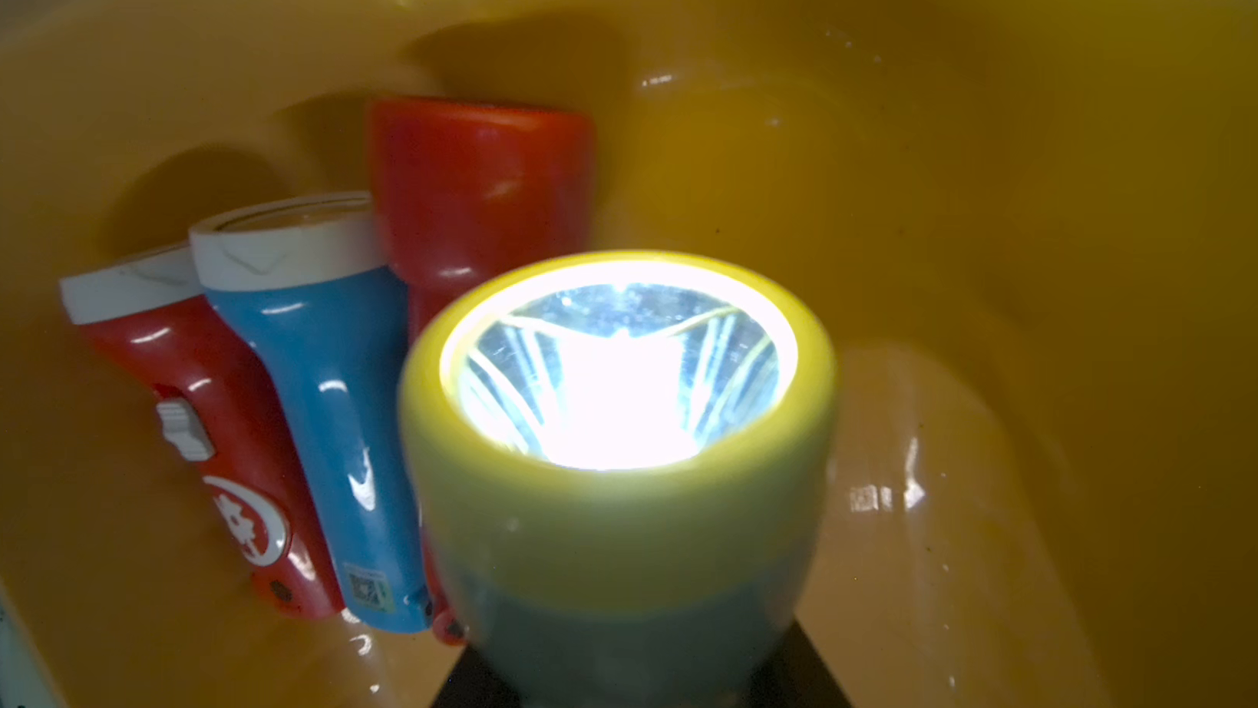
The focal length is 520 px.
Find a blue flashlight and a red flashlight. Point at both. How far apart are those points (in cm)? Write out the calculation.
Blue flashlight: at (302, 286), depth ≈ 11.0 cm
Red flashlight: at (138, 308), depth ≈ 12.7 cm
Difference across the image ≈ 5.1 cm
Depth difference = 12.7 − 11.0 = 1.7 cm
Straight-line distance = √(difference across the image² + depth difference²) = √(5.1² + 1.7²) = 5.4 cm
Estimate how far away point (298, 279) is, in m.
0.110
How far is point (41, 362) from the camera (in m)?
0.137
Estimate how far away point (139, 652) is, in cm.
15.3
